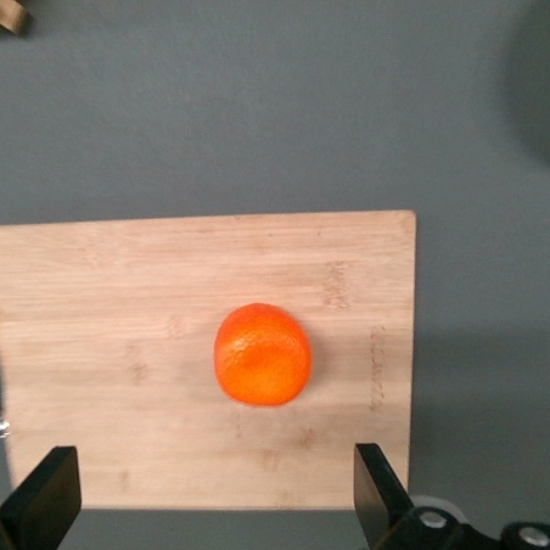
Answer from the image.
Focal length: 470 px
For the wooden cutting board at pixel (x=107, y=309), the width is 33 centimeters.
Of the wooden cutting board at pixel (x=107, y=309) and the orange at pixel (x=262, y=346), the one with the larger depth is the wooden cutting board.
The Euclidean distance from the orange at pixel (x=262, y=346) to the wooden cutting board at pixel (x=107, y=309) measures 14 centimeters.
